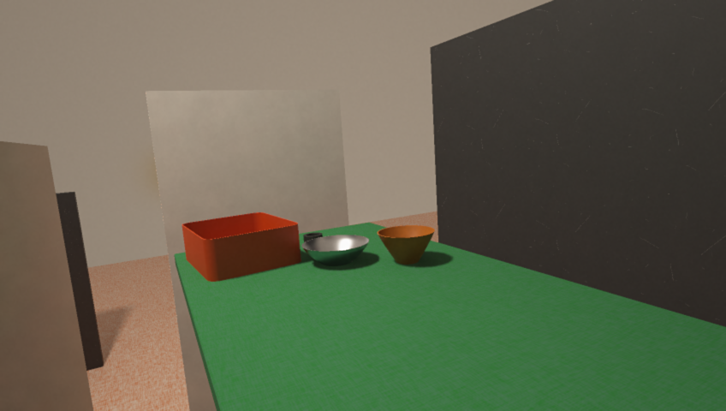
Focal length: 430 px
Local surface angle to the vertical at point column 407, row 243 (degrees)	27
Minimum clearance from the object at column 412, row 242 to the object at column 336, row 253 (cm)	2.6
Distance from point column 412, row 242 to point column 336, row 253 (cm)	14.4
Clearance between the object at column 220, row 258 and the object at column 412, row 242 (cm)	16.9
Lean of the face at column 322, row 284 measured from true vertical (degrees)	90
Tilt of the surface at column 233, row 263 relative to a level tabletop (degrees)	90
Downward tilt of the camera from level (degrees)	8
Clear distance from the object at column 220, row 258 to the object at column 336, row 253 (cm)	1.1
